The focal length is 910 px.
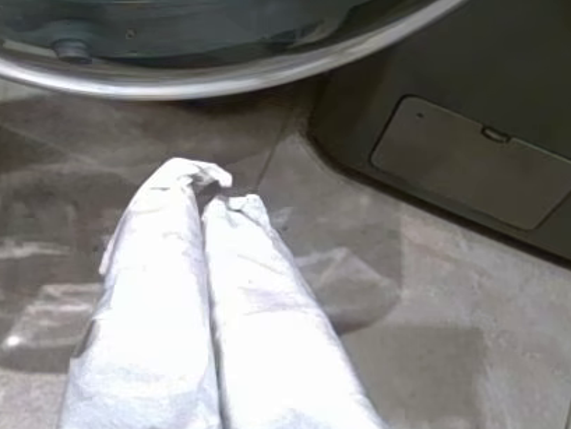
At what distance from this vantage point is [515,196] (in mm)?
872

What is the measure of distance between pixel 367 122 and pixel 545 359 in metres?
0.27

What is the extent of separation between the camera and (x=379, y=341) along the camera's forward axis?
33.90 inches

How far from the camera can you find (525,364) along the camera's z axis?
34.75 inches

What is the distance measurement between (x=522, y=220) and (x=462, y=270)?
0.07 metres

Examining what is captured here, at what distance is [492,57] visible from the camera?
750 millimetres

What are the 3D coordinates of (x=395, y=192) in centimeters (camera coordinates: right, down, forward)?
(10.2, -2.1, 94.2)

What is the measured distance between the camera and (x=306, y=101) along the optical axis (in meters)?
0.97

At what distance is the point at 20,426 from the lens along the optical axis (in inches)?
29.38

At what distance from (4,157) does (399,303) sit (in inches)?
15.82

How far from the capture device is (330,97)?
882 mm

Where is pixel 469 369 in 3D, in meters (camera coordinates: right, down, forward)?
(0.160, 0.141, 0.867)

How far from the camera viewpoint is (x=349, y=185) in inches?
36.86

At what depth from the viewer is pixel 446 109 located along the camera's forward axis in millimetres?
810

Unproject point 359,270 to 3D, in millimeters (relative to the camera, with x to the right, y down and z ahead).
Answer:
(64, 53, 893)
